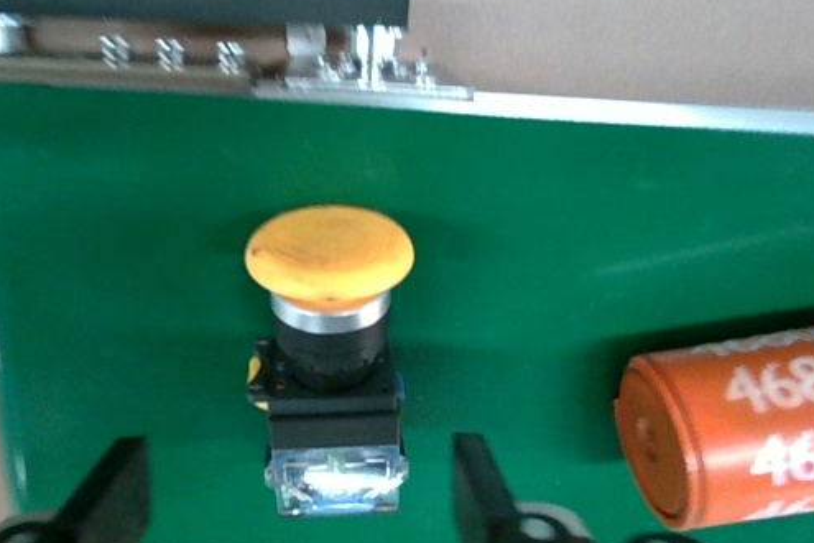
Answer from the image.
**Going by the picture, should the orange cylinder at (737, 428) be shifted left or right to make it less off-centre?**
left

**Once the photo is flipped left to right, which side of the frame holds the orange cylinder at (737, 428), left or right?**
left

